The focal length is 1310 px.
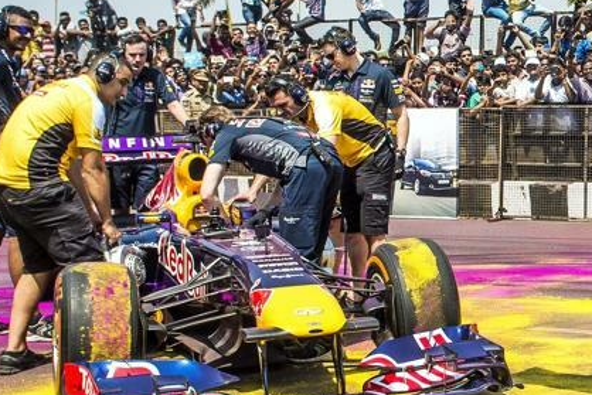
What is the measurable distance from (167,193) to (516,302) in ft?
9.25

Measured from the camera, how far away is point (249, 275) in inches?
240

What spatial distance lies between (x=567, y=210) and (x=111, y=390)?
1153cm

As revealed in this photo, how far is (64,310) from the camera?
244 inches

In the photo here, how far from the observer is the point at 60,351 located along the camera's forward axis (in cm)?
625

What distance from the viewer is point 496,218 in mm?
16511

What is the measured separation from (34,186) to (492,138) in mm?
10280

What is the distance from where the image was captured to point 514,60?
18062 mm

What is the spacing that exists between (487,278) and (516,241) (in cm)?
319

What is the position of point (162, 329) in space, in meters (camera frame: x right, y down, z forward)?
(-0.67, 0.66, 6.53)

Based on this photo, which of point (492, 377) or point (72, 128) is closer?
point (492, 377)

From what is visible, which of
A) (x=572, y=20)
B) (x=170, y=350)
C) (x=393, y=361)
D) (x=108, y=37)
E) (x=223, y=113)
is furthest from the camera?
(x=108, y=37)

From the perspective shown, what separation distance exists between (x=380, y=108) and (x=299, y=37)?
42.6 feet

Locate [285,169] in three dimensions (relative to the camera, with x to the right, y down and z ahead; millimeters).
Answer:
(-63, -169, 7805)

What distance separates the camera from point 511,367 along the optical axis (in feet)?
23.3

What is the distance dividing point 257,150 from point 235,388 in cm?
167

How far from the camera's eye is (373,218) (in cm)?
922

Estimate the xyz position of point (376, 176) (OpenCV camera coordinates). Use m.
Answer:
(0.57, -0.15, 9.21)

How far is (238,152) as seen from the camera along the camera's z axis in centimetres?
798

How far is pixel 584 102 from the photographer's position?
54.6ft

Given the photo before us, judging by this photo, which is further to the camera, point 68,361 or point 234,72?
point 234,72

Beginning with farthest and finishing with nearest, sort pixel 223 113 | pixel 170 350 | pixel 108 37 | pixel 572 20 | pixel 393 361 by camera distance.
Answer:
pixel 108 37, pixel 572 20, pixel 223 113, pixel 170 350, pixel 393 361
